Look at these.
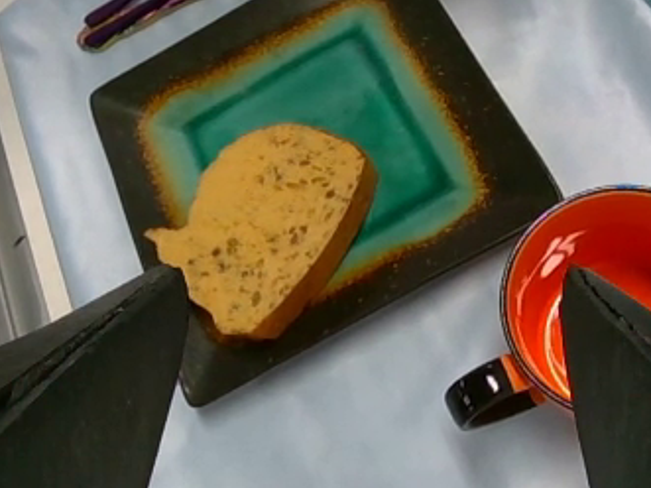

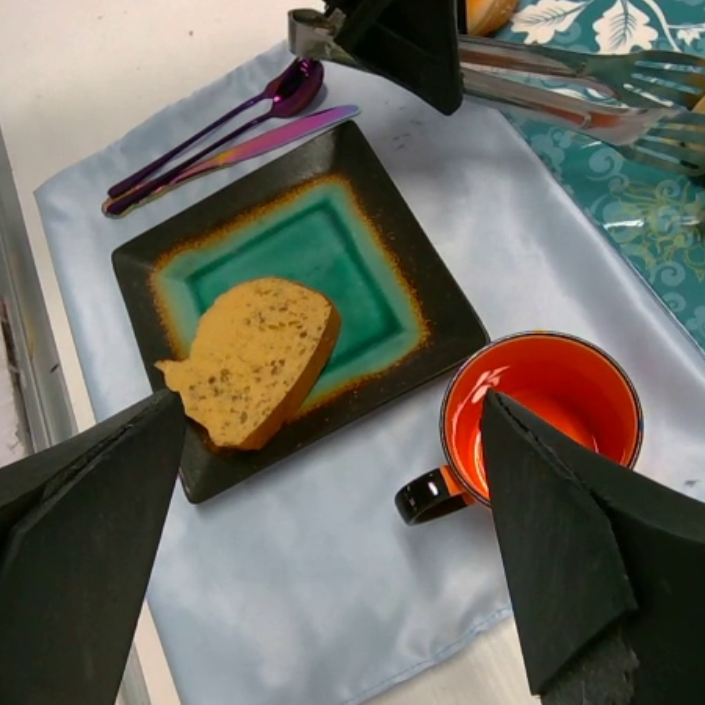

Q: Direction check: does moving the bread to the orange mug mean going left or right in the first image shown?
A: right
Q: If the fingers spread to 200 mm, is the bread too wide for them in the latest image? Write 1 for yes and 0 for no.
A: 0
